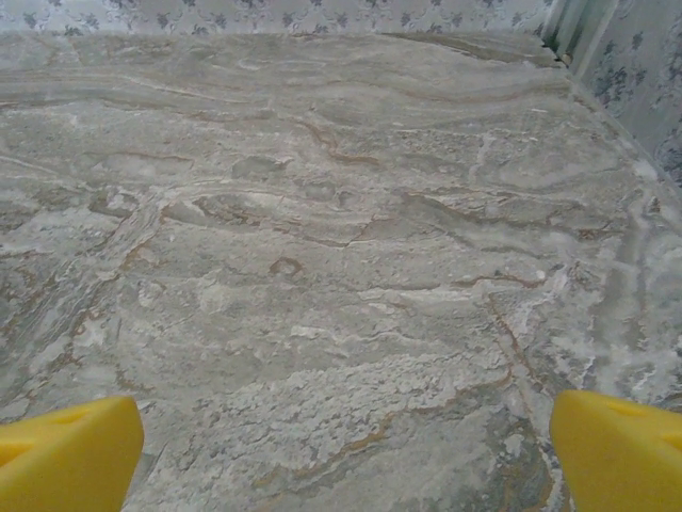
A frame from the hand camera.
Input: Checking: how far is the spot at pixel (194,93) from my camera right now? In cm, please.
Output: 29.8 cm
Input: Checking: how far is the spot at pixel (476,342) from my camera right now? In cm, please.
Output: 17.8 cm
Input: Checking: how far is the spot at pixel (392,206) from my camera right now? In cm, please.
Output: 23.0 cm
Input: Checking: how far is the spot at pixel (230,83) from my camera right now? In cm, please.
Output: 30.9 cm
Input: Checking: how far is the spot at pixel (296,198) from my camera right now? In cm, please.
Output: 23.1 cm
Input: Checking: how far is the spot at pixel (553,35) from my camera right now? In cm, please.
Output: 42.2 cm
